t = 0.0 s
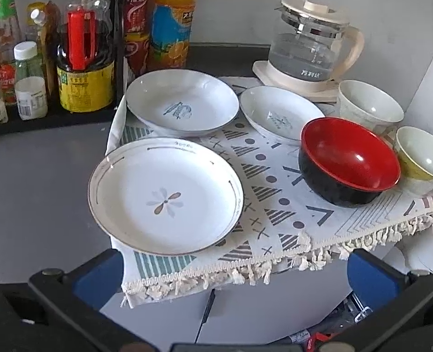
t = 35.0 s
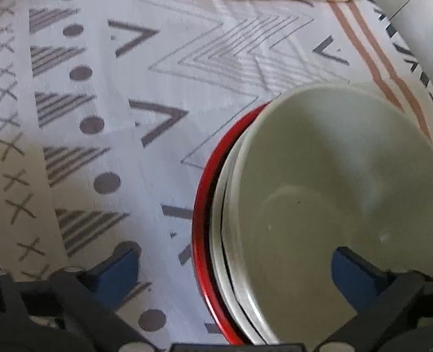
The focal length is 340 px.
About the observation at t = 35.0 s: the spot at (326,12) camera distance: 354 mm
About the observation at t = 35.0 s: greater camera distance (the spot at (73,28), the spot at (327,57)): the spot at (327,57)
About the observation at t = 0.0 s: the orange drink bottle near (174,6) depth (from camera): 592 mm
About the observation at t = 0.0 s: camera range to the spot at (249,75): 768 mm
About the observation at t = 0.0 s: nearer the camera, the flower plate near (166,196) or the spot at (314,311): the flower plate near (166,196)
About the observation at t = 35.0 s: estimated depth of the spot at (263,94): 284 mm
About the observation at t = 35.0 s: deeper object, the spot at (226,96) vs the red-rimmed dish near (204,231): the spot at (226,96)
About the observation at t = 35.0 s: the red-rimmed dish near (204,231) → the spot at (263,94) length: 171 mm
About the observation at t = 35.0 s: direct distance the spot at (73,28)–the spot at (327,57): 247 mm
